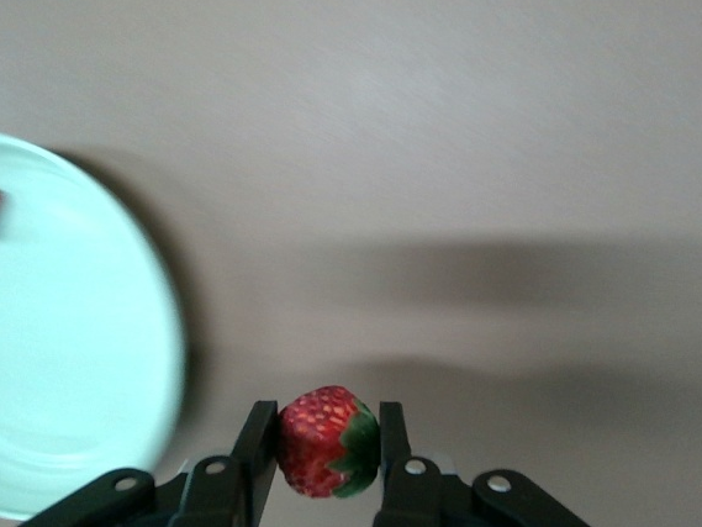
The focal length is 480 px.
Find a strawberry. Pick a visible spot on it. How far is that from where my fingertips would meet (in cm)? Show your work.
Where the fingertips would meet: at (326, 429), depth ≈ 16.4 cm
Strawberry: at (322, 444), depth ≈ 14.6 cm
Forward = object depth − fingertip depth = 14.6 − 16.4 = -1.8 cm
Right of the fingertips ≈ 0.0 cm
Down from the fingertips ≈ -0.2 cm
Distance = √(forward² + right² + down²) = √((-1.8)² + 0.0² + (-0.2)²) = 1.8 cm
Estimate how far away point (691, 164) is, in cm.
18.8
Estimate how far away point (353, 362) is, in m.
0.228
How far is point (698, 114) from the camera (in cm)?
18.5
